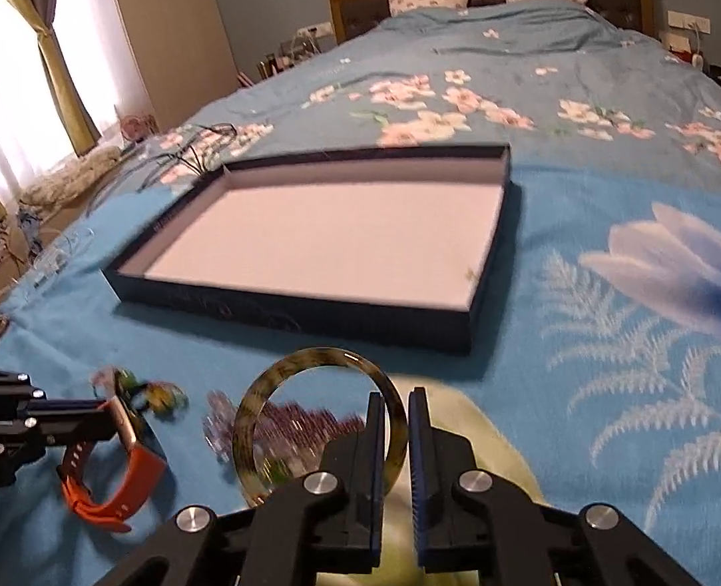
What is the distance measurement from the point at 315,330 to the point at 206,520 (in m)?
0.16

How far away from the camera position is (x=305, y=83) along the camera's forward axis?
3.738 feet

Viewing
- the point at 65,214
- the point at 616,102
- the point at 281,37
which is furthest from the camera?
the point at 281,37

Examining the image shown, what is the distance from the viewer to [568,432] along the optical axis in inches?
5.73

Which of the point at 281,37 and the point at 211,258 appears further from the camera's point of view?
the point at 281,37

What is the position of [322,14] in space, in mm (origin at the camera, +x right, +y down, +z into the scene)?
(-273, -1753, 2140)

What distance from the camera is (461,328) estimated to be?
0.18 meters

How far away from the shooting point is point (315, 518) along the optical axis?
6.9 cm

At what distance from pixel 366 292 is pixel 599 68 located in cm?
108.6

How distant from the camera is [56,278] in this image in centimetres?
38.9

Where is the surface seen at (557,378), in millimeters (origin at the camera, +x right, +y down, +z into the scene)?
(88, 39, 167)

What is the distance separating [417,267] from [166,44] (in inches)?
108.57

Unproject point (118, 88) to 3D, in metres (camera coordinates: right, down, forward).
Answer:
(-1.636, -1.357, 2.124)

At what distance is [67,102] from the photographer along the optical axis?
6.010 ft

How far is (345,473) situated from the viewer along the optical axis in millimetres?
80

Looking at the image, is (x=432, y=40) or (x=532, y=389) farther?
(x=432, y=40)

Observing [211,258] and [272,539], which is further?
[211,258]

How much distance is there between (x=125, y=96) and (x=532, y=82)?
2.51 m

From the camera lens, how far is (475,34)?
134.4cm

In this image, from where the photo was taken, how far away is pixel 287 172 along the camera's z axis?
0.38 meters

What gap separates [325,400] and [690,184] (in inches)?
20.49

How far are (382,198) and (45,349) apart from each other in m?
0.33

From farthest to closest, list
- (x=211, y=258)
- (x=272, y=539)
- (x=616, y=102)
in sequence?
(x=616, y=102), (x=211, y=258), (x=272, y=539)
